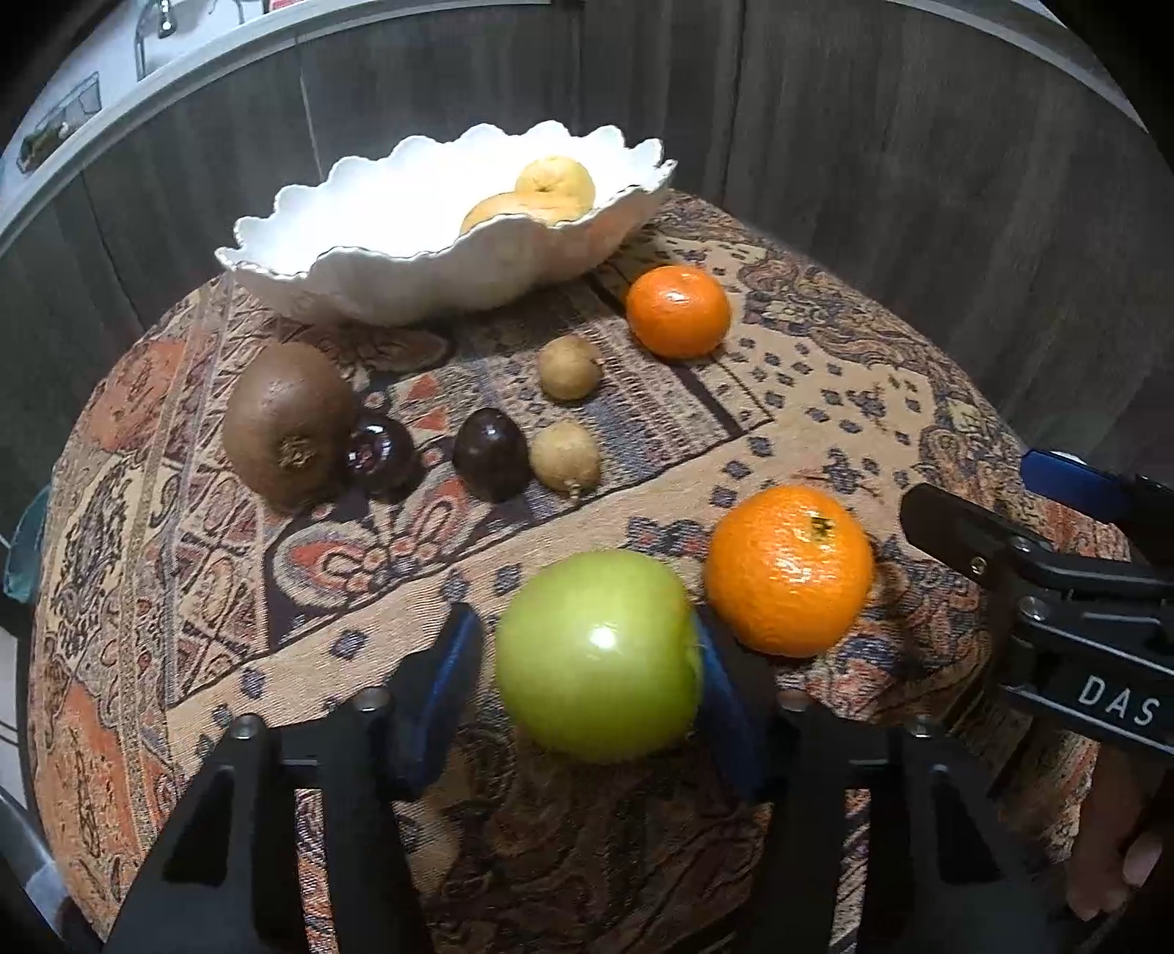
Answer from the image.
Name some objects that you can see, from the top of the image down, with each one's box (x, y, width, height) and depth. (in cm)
1. white scalloped bowl: [215, 121, 461, 205], 27.4 cm
2. yellow fruit: [515, 156, 81, 53], 21.9 cm
3. yellow fruit: [460, 192, 128, 43], 20.9 cm
4. small tan longan: [537, 334, 65, 67], 16.3 cm
5. brown kiwi: [222, 343, 135, 168], 12.4 cm
6. dark red cherry: [452, 408, 80, 94], 13.8 cm
7. dark red cherry: [346, 411, 74, 85], 14.0 cm
8. small tan longan: [530, 420, 71, 80], 13.8 cm

